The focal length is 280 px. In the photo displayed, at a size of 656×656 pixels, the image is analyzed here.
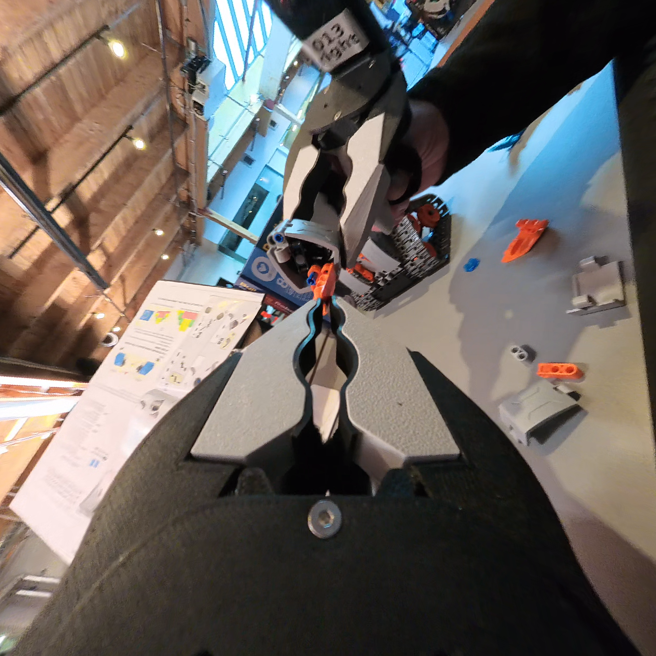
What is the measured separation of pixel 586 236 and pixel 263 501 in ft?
0.916

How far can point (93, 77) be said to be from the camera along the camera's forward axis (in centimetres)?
309.4

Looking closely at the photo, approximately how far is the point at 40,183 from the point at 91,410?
12.784 ft

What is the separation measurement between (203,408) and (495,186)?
40.0 cm

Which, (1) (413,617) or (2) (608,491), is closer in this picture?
(1) (413,617)

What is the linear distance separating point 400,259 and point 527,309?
0.174 metres

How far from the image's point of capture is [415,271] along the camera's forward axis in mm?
361

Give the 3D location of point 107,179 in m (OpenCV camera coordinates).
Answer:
(-3.267, -2.190, 4.070)

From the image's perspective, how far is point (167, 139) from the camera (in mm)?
4774

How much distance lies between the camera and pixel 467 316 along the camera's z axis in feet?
0.913

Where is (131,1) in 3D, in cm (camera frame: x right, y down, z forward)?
(-214.4, -355.6, 300.1)

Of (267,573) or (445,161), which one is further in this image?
(445,161)

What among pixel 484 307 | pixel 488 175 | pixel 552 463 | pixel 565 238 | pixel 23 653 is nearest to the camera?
pixel 23 653

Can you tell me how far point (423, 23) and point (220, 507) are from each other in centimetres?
220.2

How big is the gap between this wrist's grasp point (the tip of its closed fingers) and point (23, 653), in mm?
135

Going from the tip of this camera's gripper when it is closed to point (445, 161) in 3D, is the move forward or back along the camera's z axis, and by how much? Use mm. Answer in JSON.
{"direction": "forward", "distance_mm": 91}

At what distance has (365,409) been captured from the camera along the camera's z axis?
7.4 centimetres

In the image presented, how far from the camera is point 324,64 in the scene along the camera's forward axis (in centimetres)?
20.7

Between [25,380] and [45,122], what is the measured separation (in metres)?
2.608

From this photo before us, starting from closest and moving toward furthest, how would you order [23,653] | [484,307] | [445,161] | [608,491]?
1. [23,653]
2. [608,491]
3. [445,161]
4. [484,307]

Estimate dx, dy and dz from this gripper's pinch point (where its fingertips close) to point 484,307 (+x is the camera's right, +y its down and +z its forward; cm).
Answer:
(15.0, -0.4, 11.1)

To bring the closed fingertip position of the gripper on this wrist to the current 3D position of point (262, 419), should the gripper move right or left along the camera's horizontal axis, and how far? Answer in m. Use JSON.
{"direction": "left", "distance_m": 0.017}

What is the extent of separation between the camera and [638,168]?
7.11 inches

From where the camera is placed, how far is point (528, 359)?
0.204 meters

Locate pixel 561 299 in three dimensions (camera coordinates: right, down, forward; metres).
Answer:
(0.172, -0.021, 0.203)

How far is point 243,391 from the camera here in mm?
80

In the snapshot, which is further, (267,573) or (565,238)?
(565,238)
